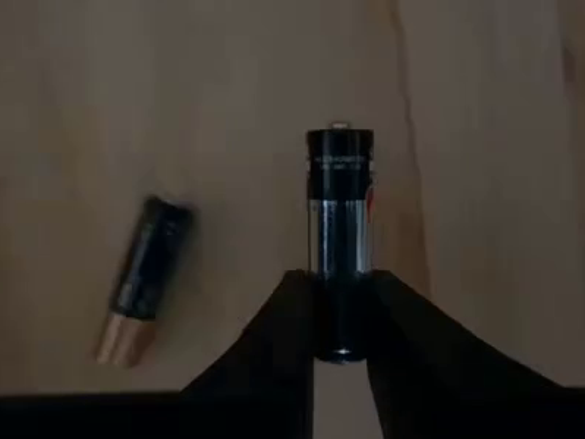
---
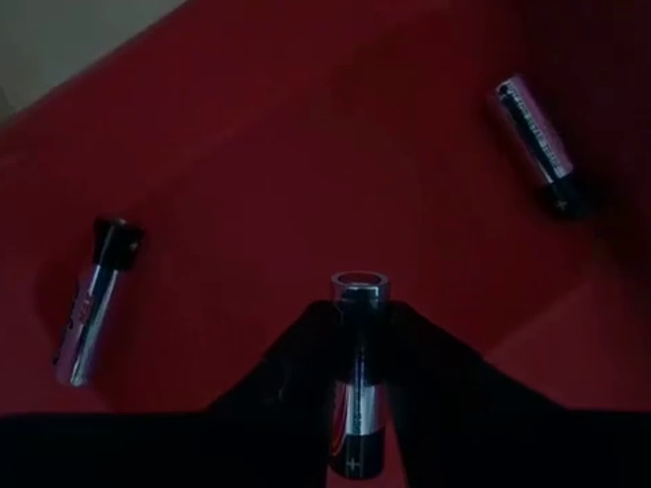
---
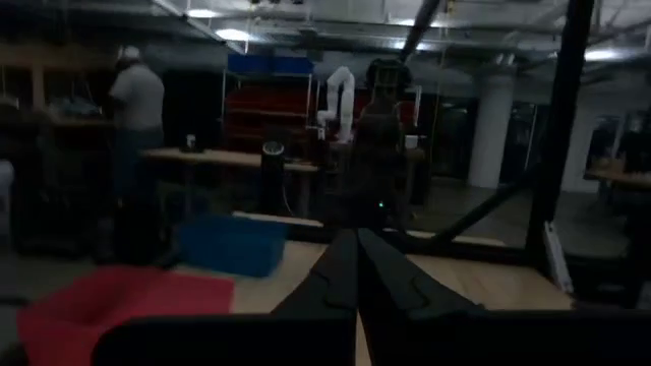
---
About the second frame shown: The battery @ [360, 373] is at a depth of 96 mm.
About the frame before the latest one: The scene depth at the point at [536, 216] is 151 mm.
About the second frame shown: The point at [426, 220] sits 147 mm from the camera.
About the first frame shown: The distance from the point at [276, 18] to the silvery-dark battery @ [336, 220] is 74 mm.
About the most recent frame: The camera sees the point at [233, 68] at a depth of 4051 mm.
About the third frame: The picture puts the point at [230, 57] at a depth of 4028 mm.
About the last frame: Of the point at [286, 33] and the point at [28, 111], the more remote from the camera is the point at [286, 33].
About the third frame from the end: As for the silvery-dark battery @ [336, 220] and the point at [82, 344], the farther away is the point at [82, 344].
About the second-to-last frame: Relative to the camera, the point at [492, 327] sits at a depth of 152 mm.
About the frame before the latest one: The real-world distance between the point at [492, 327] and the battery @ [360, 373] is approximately 75 mm.
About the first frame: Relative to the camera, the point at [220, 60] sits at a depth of 139 mm.
